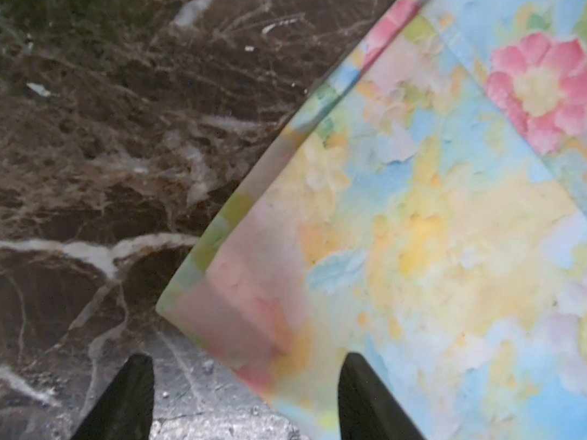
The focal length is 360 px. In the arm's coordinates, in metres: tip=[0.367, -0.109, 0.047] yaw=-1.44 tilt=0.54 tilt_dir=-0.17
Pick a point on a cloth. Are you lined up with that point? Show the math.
Cloth: at (517, 240)
Spot straight below the gripper: (230, 337)
Offset right in the picture ≈ 0.110 m
Offset up in the picture ≈ 0.027 m
Picture right, in the arm's axes = (cos(yaw), sin(yaw)) = (cos(-1.44), sin(-1.44)) = (0.130, -0.991)
Picture up, in the arm's axes = (-sin(yaw), cos(yaw)) = (0.991, 0.130)
Move = offset right × picture right + offset up × picture up = 0.110 × (0.130, -0.991) + 0.027 × (0.991, 0.130) = (0.041, -0.105) m
New position = tip + move = (0.367, -0.109) + (0.041, -0.105) = (0.408, -0.214) m
Distance to move = √(0.041² + (-0.105)²) = 0.113 m
Lined up (within 0.02 m)? 0.113 ≥ 0.02, so no
